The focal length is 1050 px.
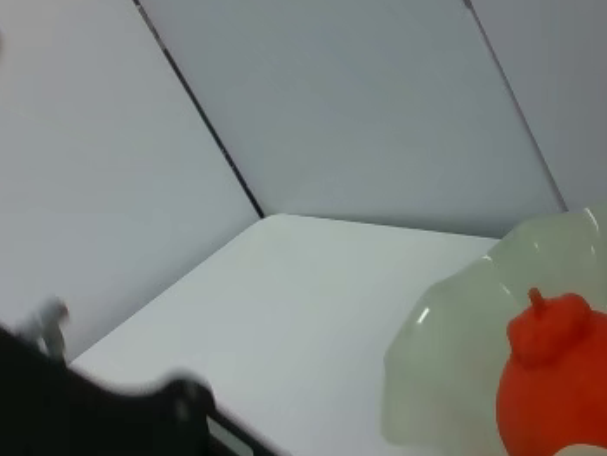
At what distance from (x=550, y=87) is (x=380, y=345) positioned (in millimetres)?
198

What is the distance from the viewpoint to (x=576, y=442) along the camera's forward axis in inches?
17.49

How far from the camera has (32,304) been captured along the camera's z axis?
0.910m

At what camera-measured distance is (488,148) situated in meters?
0.688

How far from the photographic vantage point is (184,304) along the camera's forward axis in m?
0.910

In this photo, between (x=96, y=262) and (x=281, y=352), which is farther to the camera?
(x=96, y=262)

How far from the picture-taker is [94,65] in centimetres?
91.9

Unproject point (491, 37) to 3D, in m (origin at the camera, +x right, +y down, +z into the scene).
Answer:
(0.112, -0.114, 0.619)

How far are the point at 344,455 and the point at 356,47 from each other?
288 mm

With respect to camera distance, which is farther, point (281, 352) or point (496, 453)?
point (281, 352)

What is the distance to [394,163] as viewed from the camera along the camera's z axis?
30.87 inches

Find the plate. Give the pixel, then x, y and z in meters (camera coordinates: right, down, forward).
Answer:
(458, 344), at (0.082, 0.062, 0.558)

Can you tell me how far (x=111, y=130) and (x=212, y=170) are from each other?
0.341 feet

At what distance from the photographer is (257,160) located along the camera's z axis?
0.950 metres

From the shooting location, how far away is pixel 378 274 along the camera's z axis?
772 mm

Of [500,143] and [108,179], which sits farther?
[108,179]

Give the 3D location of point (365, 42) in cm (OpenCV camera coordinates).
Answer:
(4.2, -12.8, 71.8)

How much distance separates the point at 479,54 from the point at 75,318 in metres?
0.463
